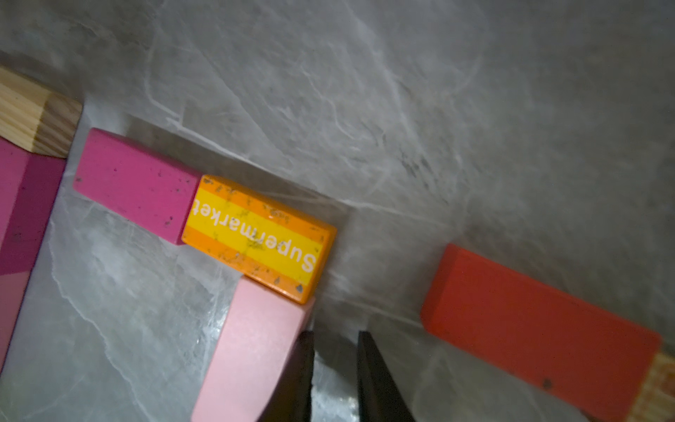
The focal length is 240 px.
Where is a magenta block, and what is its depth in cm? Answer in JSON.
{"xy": [137, 182], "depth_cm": 10.1}
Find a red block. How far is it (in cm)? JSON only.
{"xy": [580, 352], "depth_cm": 7.4}
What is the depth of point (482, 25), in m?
0.092
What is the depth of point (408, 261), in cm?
9.6
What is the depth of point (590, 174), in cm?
8.5
